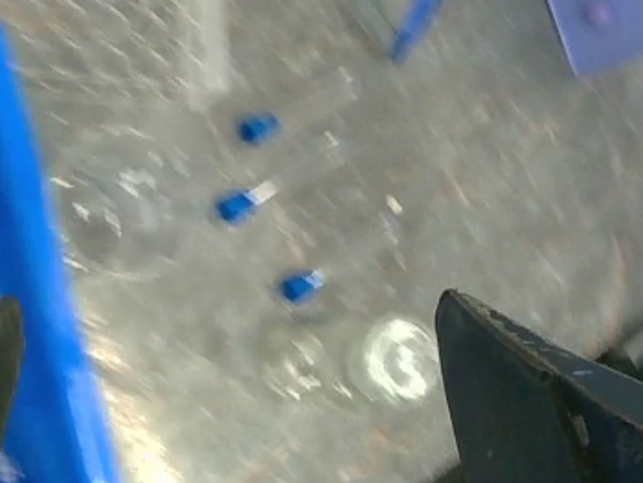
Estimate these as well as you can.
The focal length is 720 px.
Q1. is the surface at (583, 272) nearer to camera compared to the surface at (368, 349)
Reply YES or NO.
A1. NO

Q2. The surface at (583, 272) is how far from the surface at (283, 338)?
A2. 24.8 cm

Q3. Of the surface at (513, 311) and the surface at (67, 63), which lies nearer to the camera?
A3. the surface at (67, 63)

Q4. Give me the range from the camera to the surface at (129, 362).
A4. 32.6 cm

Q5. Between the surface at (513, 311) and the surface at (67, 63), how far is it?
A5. 31.1 cm

